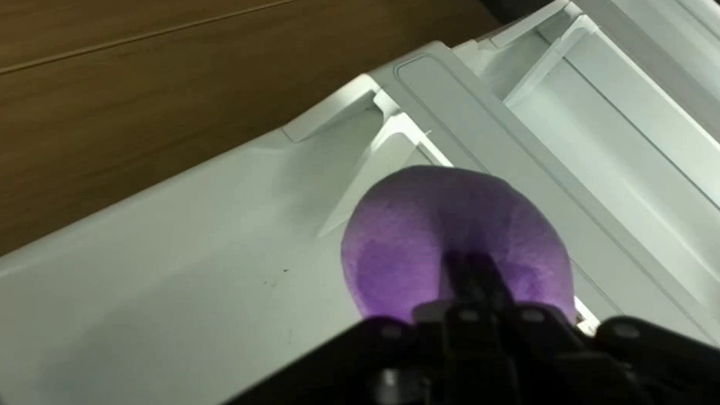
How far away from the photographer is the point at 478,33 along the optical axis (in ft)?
3.749

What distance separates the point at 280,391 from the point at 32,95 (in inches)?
24.33

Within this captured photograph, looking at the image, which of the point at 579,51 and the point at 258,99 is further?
the point at 258,99

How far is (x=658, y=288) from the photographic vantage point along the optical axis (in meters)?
0.353

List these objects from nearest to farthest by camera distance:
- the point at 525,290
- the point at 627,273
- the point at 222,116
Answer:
the point at 525,290 < the point at 627,273 < the point at 222,116

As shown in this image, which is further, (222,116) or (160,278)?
(222,116)

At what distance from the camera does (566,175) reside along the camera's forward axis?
379 millimetres

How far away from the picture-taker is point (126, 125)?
632 millimetres

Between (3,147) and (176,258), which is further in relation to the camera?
(3,147)

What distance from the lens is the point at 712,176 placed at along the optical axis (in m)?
0.609

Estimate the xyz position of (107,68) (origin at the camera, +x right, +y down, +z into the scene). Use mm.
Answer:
(-296, -157, 667)

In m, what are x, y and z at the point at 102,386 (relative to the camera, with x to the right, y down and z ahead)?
(-0.153, 0.110, 0.333)

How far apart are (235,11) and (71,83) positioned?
0.286m

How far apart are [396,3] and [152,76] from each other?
1.753 feet

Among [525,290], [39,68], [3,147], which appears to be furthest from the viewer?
[39,68]

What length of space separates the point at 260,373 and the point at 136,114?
0.389 m

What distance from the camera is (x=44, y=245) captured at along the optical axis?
0.291 meters

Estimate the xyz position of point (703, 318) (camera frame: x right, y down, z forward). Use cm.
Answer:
(21.8, 7.4, 35.6)

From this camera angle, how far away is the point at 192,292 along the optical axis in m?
0.390

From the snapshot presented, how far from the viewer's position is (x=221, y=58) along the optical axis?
0.765m

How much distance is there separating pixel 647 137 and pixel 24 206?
661 mm

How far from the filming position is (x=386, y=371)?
0.112 metres

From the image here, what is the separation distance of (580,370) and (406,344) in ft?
0.113
